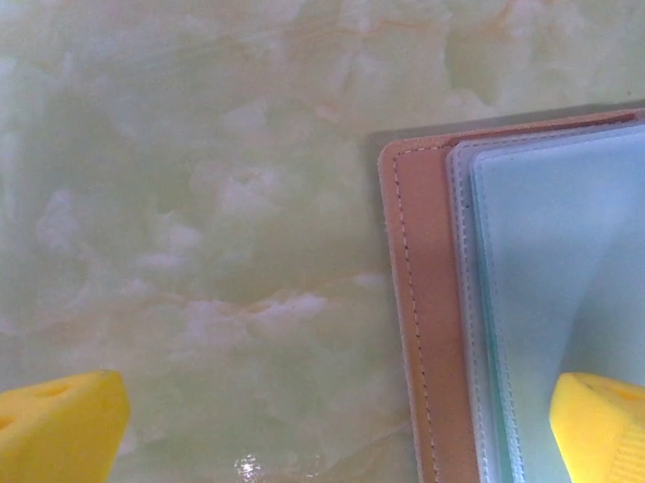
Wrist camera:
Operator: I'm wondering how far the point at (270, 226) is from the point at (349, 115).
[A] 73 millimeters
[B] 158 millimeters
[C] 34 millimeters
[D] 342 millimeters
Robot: C
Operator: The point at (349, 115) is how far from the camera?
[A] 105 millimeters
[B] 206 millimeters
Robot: A
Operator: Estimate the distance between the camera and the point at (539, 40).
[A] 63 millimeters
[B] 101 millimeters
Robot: B
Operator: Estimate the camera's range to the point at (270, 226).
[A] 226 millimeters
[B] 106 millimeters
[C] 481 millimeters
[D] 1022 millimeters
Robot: B
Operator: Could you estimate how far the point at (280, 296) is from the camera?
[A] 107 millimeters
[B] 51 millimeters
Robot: A
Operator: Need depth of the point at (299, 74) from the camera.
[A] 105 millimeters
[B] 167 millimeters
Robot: A
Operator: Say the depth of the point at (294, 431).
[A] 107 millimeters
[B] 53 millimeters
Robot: A
